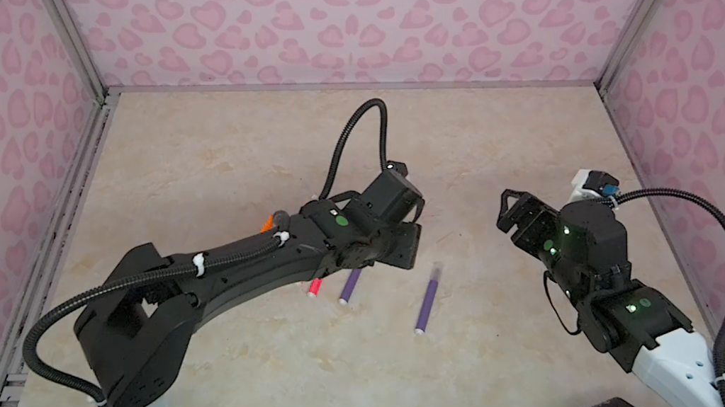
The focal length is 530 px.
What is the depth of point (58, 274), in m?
0.963
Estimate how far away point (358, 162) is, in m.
1.099
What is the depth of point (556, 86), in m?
1.244
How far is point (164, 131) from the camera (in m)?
1.164
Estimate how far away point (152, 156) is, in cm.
111.6
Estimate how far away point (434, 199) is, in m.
1.036
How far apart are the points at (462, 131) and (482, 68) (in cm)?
18.3
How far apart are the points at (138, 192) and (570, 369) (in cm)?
83.6
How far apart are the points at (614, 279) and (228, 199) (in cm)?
68.1
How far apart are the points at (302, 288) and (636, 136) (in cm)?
81.2
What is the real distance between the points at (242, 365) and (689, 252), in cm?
84.9
